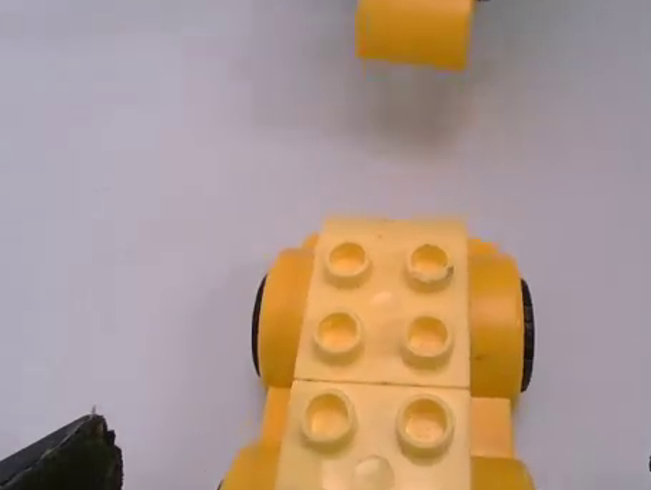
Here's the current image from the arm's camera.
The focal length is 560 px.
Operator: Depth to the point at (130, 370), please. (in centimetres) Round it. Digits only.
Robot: 15
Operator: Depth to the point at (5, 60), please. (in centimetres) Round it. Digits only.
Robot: 25
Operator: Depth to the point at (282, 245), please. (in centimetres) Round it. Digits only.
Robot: 17
